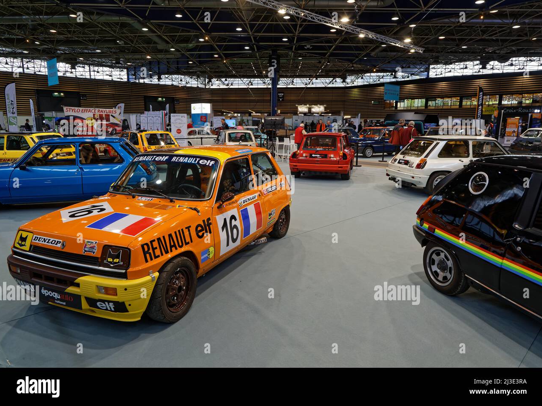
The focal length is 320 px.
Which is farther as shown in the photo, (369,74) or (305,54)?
(369,74)

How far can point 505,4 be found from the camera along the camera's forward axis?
15.1 m

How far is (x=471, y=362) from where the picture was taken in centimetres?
259

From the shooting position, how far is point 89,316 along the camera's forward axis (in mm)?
3139

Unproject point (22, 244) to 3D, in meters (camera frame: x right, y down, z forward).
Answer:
(-2.25, 0.37, 2.92)

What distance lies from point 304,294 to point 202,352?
54.7 inches

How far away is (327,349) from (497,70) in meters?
42.6

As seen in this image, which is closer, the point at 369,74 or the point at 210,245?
the point at 210,245

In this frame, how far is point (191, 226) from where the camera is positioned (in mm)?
3146

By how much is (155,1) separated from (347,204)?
15.3 m

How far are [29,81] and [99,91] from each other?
244 inches

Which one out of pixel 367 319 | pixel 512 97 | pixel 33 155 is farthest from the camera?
pixel 512 97

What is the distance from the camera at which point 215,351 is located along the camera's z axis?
8.81 ft

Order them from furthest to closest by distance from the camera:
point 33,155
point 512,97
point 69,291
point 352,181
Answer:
point 512,97
point 352,181
point 33,155
point 69,291

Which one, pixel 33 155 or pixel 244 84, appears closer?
pixel 33 155

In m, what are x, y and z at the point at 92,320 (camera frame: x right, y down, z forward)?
(-1.70, 1.12, 3.07)

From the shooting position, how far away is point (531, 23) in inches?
774

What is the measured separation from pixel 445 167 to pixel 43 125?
24.1 metres

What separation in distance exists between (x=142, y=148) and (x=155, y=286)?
10203 mm

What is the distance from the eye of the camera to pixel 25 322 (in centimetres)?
304

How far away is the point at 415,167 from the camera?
859 cm

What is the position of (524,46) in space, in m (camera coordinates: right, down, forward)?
(20.81, -12.81, 26.33)

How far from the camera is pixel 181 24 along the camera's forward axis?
766 inches
